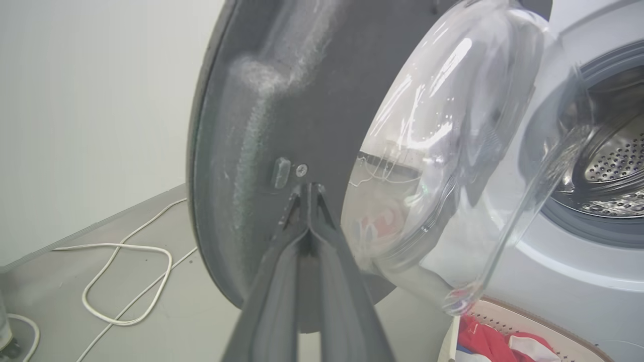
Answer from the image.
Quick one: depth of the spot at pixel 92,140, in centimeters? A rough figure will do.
around 71 cm
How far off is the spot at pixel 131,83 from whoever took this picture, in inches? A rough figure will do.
around 28 in
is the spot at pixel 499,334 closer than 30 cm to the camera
no
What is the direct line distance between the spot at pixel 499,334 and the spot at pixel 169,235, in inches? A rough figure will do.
around 36 in
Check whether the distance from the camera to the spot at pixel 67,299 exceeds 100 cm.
no
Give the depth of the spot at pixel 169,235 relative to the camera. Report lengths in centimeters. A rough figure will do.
around 78 cm
